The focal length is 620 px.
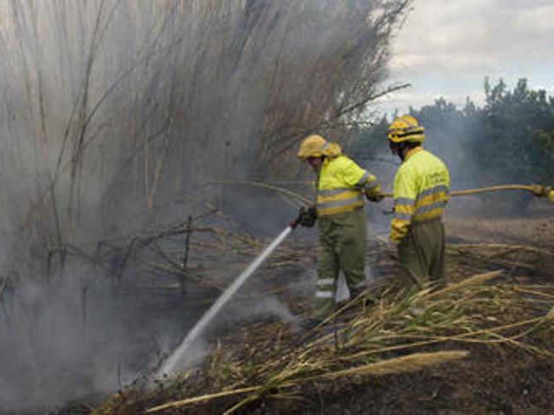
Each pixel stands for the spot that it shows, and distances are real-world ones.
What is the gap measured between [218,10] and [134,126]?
51.1 inches

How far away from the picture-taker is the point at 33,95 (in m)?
4.57

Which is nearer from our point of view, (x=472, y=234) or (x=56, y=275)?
(x=56, y=275)

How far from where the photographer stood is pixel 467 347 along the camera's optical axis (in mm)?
3958

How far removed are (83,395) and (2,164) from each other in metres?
1.71

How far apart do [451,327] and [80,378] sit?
2730 millimetres

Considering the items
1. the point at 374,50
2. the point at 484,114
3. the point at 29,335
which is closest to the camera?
the point at 29,335

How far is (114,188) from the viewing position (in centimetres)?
518

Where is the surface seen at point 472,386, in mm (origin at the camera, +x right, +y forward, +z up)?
(1108, 3449, -1011)

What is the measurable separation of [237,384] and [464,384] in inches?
50.6

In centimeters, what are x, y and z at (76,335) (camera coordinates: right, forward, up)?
(-152, 480, -98)

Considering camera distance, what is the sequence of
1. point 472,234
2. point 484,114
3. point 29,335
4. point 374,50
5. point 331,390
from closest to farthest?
point 331,390
point 29,335
point 374,50
point 472,234
point 484,114

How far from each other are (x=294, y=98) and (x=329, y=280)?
2.55m

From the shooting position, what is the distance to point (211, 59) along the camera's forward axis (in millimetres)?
5796

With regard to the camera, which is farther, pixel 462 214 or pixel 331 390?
pixel 462 214

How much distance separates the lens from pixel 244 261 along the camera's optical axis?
5845 mm

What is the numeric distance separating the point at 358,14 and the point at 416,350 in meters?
4.64

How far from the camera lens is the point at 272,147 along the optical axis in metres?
7.00

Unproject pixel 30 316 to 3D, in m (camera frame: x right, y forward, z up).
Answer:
(-1.75, 4.50, -0.77)

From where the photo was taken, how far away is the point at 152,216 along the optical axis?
18.1 feet

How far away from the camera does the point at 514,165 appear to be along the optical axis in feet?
43.9

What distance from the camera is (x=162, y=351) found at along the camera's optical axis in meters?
4.86

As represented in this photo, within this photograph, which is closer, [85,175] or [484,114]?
[85,175]
